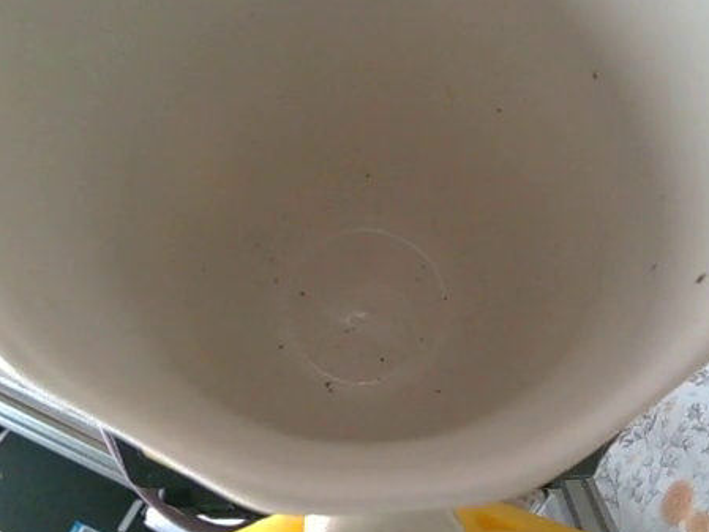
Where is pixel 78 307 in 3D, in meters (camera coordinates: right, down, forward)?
(-0.031, 0.005, 0.070)

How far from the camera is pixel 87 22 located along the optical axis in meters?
0.075

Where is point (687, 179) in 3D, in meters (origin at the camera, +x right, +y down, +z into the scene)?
(0.036, -0.009, 0.064)

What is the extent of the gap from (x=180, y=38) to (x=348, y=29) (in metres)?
0.024

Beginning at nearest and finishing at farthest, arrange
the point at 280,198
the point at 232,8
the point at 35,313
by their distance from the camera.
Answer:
the point at 35,313 → the point at 232,8 → the point at 280,198

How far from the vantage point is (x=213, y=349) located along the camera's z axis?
0.305 ft

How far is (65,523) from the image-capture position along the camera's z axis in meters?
0.890

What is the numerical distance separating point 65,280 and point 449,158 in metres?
0.067

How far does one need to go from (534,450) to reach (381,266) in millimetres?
82

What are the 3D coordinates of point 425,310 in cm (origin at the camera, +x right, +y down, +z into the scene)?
(1.5, 0.9, 12.8)

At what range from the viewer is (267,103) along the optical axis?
99mm

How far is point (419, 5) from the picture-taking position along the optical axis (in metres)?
0.088

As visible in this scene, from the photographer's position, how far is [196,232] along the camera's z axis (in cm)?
9.8

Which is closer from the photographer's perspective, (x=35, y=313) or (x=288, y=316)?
(x=35, y=313)

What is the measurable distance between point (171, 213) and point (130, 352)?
0.026 meters

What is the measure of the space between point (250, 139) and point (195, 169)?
1.1 cm

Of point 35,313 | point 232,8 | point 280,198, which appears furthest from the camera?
point 280,198

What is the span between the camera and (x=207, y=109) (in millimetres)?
93

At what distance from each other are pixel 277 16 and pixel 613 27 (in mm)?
45

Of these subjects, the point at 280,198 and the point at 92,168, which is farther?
the point at 280,198

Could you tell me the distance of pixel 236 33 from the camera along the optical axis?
3.45 inches

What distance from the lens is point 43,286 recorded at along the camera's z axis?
0.067 m

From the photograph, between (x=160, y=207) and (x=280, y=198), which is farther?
(x=280, y=198)
